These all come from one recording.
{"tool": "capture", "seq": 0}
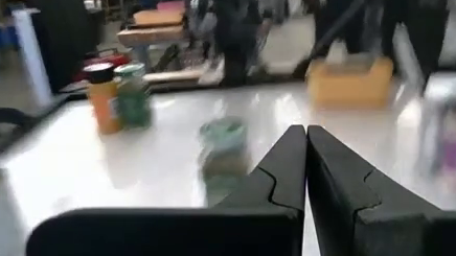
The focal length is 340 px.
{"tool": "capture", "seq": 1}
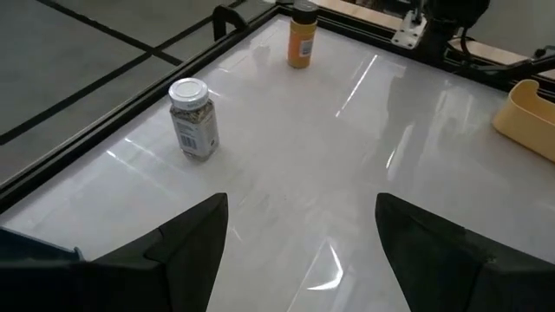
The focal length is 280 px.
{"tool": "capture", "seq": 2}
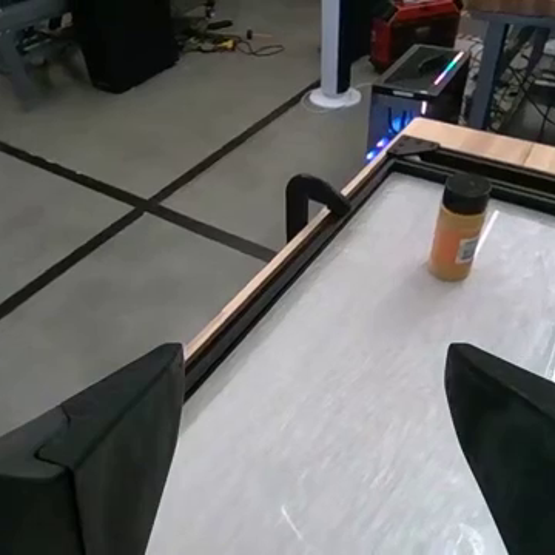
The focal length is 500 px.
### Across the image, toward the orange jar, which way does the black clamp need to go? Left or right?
right

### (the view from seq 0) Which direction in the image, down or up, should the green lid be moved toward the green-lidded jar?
down

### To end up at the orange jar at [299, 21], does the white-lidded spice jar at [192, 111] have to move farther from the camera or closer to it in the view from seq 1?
farther

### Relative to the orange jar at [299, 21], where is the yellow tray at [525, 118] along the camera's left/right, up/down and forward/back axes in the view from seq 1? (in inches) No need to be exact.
right: 13in; down: 7in; back: 3in

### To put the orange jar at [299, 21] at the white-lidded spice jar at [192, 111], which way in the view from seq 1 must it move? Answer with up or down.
down

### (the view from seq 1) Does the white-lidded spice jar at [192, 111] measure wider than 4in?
nope

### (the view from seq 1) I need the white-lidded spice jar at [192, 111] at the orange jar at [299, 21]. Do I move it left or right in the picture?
right

